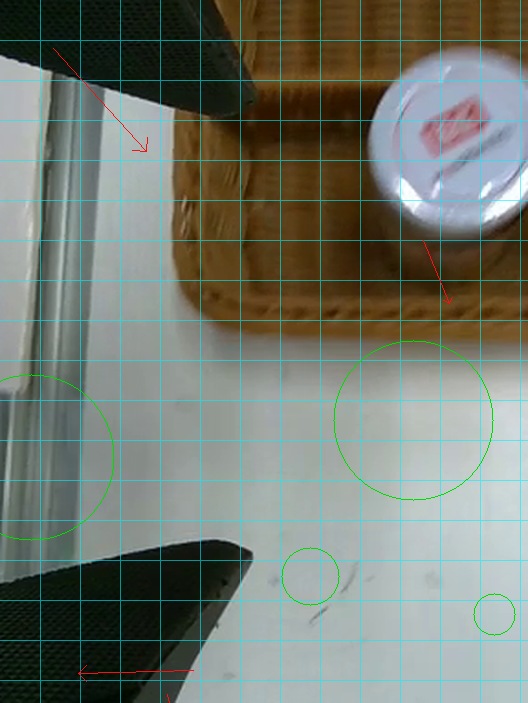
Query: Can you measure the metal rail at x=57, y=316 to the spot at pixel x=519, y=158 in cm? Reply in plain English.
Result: That's roughly 25.2 cm.
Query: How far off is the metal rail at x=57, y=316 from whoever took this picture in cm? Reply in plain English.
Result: 38.7 cm.
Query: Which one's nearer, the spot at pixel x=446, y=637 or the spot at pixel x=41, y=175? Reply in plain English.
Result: The nearer one is the spot at pixel x=446, y=637.
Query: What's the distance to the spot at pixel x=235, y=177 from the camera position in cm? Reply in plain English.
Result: 34.0 cm.
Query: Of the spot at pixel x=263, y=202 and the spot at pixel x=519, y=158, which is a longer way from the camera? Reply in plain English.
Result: The spot at pixel x=263, y=202 is the farther one.
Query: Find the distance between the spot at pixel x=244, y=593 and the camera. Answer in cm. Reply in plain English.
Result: 34.5 cm from the camera.
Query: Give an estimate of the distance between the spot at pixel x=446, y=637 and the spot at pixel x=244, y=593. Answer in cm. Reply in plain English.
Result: Approximately 9.6 cm.
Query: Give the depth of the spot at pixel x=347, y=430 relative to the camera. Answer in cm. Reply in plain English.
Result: Looks like 33.8 cm.
